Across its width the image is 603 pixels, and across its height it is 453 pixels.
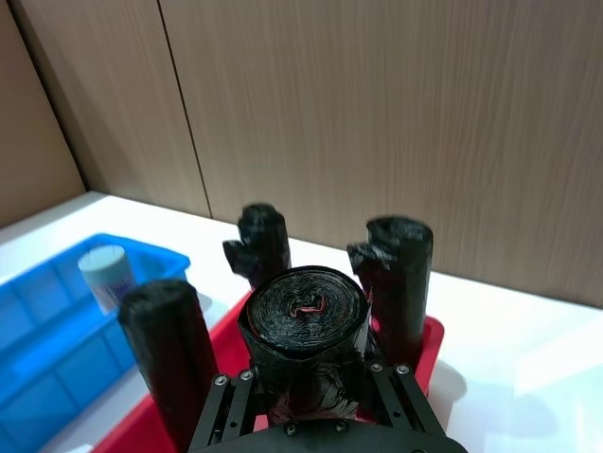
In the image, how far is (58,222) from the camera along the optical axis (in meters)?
0.73

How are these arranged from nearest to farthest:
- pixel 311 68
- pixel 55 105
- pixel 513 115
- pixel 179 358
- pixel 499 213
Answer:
pixel 179 358 → pixel 513 115 → pixel 499 213 → pixel 311 68 → pixel 55 105

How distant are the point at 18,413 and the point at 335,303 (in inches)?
12.14

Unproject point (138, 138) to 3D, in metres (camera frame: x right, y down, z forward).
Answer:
(-0.297, -0.160, 0.677)

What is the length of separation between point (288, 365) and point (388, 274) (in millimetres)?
143

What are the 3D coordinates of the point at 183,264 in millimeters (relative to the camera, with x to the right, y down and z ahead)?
(-133, 43, 418)

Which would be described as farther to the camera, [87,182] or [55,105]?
[87,182]

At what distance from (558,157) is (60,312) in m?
0.58

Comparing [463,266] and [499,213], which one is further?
[463,266]

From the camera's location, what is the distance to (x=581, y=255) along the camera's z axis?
1.228ft

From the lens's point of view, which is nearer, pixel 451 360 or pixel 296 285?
pixel 296 285

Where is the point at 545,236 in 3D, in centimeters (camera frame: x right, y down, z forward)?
(25.3, 1.0, 38.4)

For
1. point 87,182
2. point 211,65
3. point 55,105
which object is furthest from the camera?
point 87,182

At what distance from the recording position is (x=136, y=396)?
353mm

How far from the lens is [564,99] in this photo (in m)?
0.32

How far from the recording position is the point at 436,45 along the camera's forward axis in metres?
0.35

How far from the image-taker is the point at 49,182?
78.2 cm

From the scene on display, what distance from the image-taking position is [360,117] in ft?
1.42

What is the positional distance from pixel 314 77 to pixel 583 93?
0.863ft

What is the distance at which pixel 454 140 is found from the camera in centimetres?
38.7

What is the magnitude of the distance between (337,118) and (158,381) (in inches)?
13.45

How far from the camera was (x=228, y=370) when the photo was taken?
328 millimetres

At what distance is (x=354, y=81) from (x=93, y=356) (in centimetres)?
38.4
